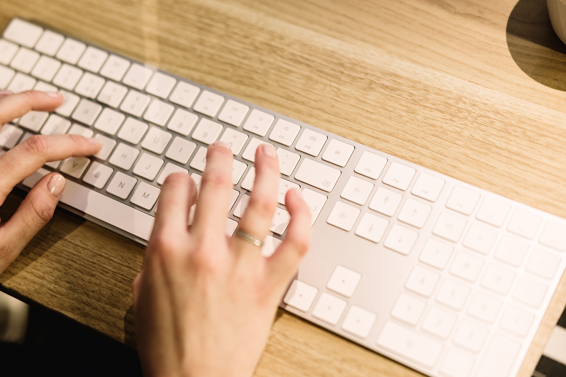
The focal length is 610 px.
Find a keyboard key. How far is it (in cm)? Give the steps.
Position in the image: (101, 207)
Endpoints: (29, 176), (150, 229)
Size in the image = sqrt((150 - 29)^2 + (229 - 176)^2) = 132 px
True size ≈ 9.1 cm
Distance = focal length * true size / size in the image = 610 * 9.1 / 132 = 42.1 cm
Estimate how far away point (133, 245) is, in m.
0.421
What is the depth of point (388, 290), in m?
0.370
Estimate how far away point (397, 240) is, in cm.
37.9
